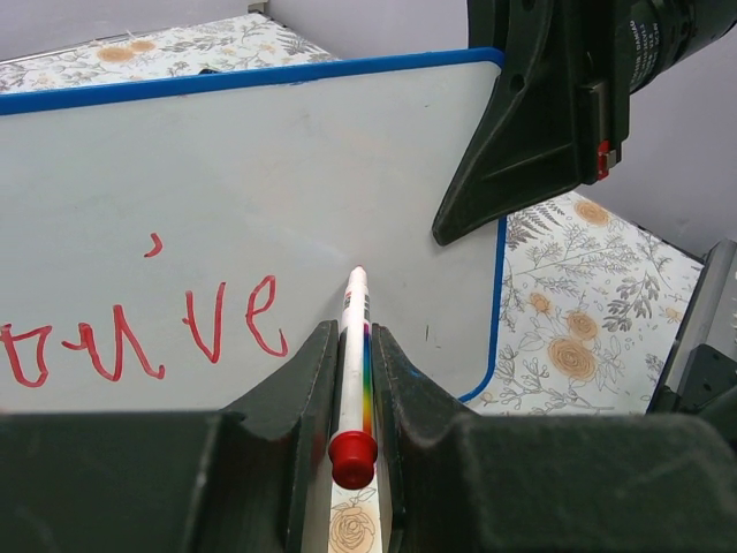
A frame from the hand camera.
Q: Find which of the surface at (707, 118) and the surface at (351, 452) lies farther from the camera.
A: surface at (707, 118)
Q: dist the surface at (425, 365) to the surface at (351, 452)? Answer in inches. Number only.
A: 7.1
Q: Please report the distance between the lens and the surface at (706, 112). Answer in inches. Number only.
A: 18.1
Q: how far is the surface at (706, 112) from the surface at (630, 330) in real life
Answer in inches. Number only.
A: 10.1
Q: Does the surface at (630, 330) fall at a range of less than 30 inches from the camera?
A: yes
